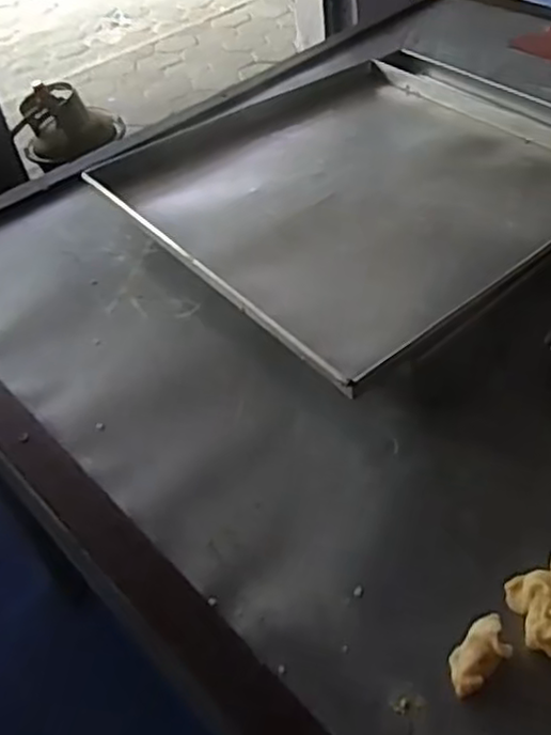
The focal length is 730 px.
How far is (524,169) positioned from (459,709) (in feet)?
2.069

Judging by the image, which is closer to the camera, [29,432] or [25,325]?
[29,432]

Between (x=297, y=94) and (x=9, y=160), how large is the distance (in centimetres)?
163.2

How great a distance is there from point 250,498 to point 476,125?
2.065 ft

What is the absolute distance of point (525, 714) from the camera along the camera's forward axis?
0.516 meters

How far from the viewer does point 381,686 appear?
548mm

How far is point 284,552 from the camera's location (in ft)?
2.067

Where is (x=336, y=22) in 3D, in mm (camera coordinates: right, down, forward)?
(177, -1035, 2051)

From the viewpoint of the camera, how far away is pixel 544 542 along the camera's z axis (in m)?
0.587

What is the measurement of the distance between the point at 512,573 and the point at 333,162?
576mm

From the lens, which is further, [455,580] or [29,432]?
[29,432]

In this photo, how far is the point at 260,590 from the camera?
61.1cm

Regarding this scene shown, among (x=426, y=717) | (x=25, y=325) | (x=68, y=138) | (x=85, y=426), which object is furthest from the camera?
(x=68, y=138)

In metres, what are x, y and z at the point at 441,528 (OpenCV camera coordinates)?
(0.136, 0.127, 0.611)

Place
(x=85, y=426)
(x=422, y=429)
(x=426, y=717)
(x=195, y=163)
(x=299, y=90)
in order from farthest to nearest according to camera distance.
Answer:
(x=299, y=90)
(x=195, y=163)
(x=85, y=426)
(x=422, y=429)
(x=426, y=717)

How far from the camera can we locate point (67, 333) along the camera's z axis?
2.603 feet

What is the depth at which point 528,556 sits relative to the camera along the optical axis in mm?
582

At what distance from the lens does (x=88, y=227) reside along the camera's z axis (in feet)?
2.867

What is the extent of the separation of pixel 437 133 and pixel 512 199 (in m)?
0.194

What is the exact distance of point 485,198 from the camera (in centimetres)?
85.4

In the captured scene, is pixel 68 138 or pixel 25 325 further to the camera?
pixel 68 138

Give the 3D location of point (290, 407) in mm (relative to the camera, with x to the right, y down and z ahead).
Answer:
(16, 33, 682)

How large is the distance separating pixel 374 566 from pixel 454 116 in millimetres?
674
